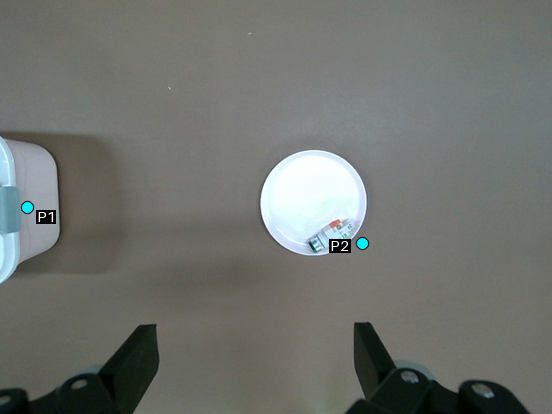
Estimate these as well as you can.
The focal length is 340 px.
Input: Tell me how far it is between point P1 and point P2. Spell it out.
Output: fifty-five centimetres
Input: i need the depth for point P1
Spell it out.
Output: fifty-one centimetres
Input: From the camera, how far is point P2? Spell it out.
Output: sixty-one centimetres
